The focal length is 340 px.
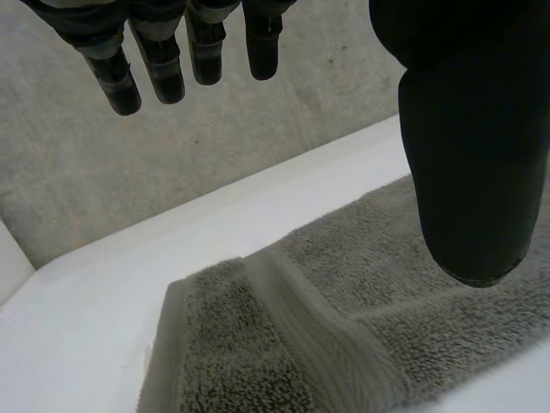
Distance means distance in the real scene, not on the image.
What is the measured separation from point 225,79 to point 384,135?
0.32m

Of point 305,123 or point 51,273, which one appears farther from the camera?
point 305,123

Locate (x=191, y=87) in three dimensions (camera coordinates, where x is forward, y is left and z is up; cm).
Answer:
(62.4, 15.2, 21.8)

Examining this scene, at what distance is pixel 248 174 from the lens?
27.19 inches

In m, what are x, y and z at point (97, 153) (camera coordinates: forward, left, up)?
(0.606, 0.316, 0.095)

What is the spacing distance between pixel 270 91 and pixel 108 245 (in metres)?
0.41

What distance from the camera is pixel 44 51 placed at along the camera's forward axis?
0.55m

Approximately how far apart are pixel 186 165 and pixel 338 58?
373mm

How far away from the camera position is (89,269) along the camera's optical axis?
509 millimetres

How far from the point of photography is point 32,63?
0.55 m

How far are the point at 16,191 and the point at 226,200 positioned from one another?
35.9cm

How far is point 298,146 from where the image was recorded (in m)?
0.71

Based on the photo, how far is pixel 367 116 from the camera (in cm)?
73.6

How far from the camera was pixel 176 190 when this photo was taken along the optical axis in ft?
2.17

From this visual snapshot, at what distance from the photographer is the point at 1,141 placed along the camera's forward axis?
56.1 cm

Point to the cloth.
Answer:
(345, 329)

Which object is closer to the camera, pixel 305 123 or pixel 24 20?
pixel 24 20
